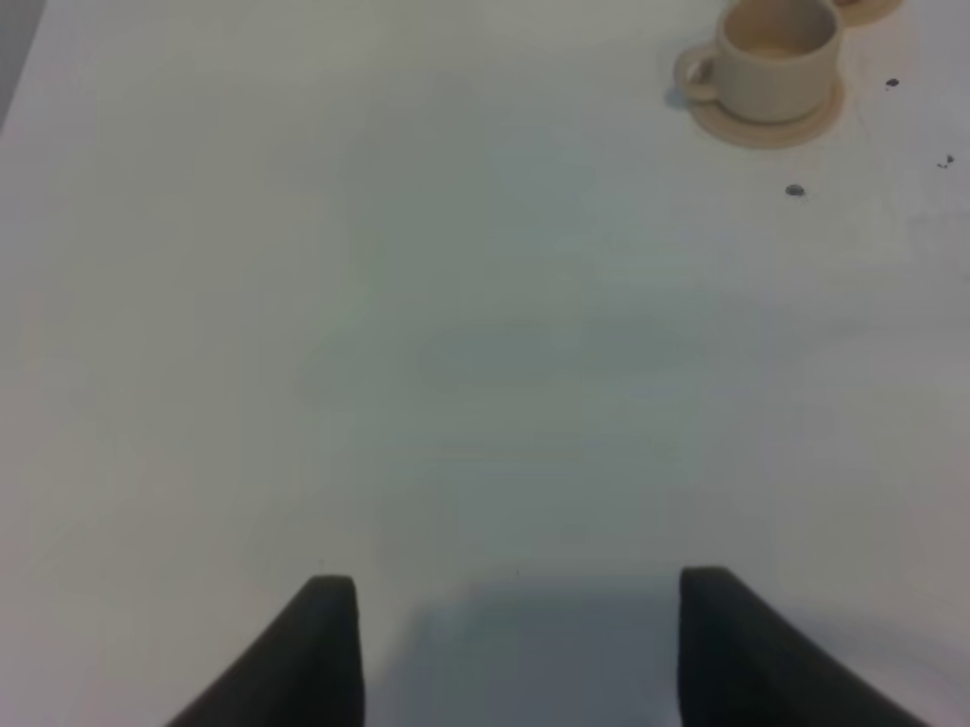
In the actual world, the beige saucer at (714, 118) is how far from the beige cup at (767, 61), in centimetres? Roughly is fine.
Approximately 4cm.
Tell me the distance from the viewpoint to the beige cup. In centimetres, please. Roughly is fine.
Approximately 38cm.
